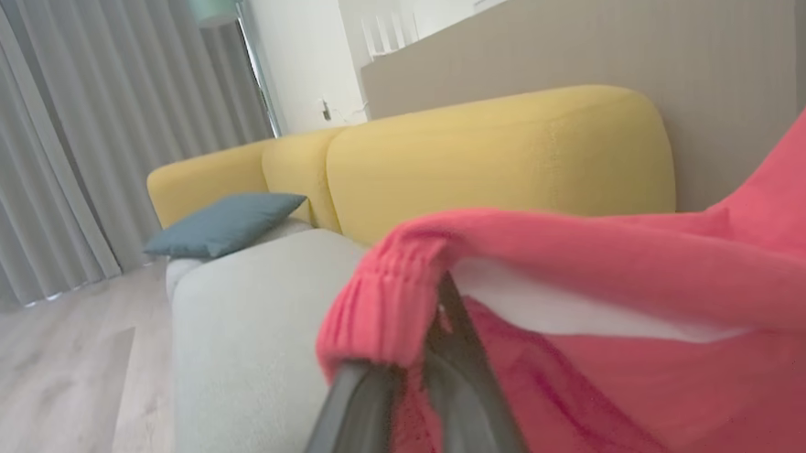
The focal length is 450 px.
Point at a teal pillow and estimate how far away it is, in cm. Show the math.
Position in the image: (226, 225)
Edge pixels: (170, 256), (289, 194)
Span in pixels = sqrt((289 - 170)**2 + (256 - 194)**2) = 134 px
Real span ~ 49.7 cm
Distance from the camera = focal length * real span / span in pixels = 450 * 49.7 / 134 = 166.9 cm
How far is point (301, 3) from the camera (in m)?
2.144
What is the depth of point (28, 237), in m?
2.971
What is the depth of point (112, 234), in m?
3.231
